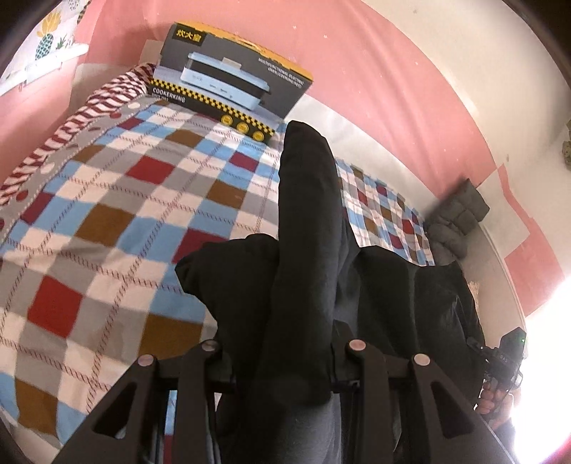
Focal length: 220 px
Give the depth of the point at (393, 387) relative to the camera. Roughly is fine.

Approx. 0.07 m.

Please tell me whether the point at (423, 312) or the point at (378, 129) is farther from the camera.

The point at (378, 129).

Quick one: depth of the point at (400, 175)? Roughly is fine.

Approx. 0.91 m.

